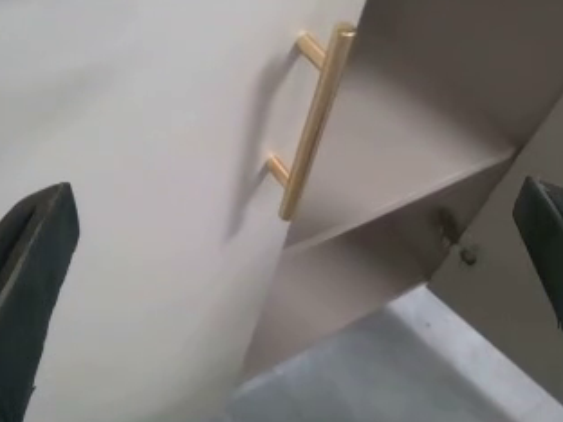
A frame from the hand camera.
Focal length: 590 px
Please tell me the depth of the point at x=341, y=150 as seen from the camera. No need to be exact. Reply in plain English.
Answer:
The depth of the point at x=341, y=150 is 65 cm.
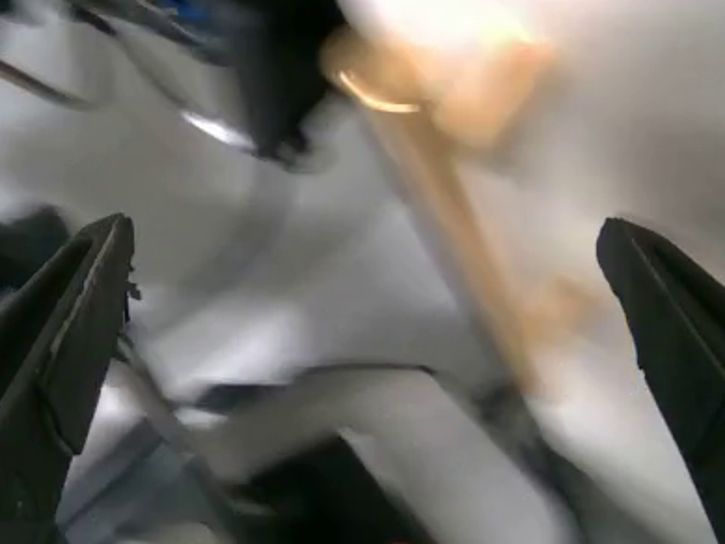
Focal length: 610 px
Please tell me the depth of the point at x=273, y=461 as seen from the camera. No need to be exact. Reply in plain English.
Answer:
The depth of the point at x=273, y=461 is 60 cm.
